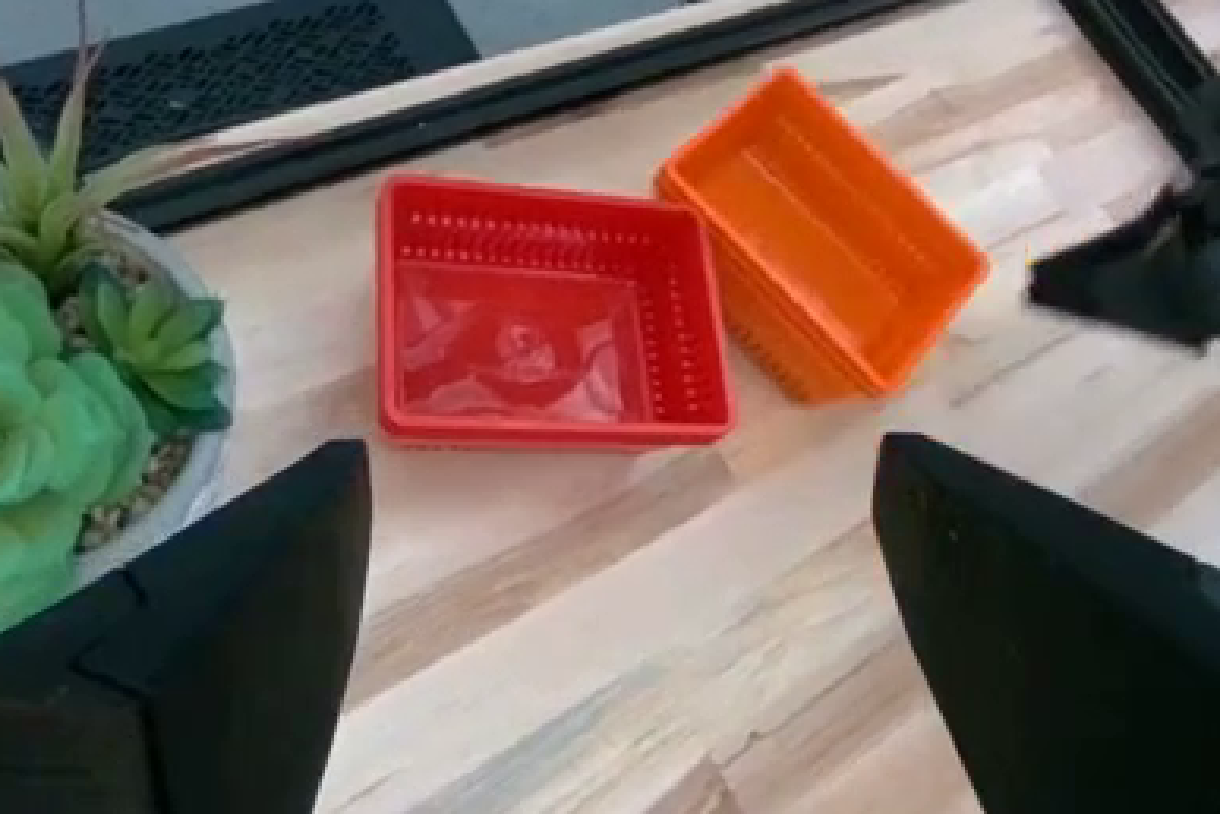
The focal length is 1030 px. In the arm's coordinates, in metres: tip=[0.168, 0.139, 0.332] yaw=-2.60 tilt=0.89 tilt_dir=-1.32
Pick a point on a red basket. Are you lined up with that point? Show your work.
Red basket: pixel (553, 313)
Spot straight below the gripper: (271, 751)
Gap right in the picture ≈ 0.112 m
Gap up in the picture ≈ 0.202 m
Picture right, in the arm's axes = (cos(yaw), sin(yaw)) = (cos(-2.60), sin(-2.60)) = (-0.857, -0.516)
Picture up, in the arm's axes = (-sin(yaw), cos(yaw)) = (0.516, -0.857)
Move = gap right × picture right + gap up × picture up = 0.112 × (-0.857, -0.516) + 0.202 × (0.516, -0.857) = (0.008, -0.231) m
New position = tip + move = (0.168, 0.139) + (0.008, -0.231) = (0.176, -0.092) m
Distance to move = √(0.008² + (-0.231)²) = 0.231 m
Lined up (within 0.02 m)? 0.231 ≥ 0.02, so no
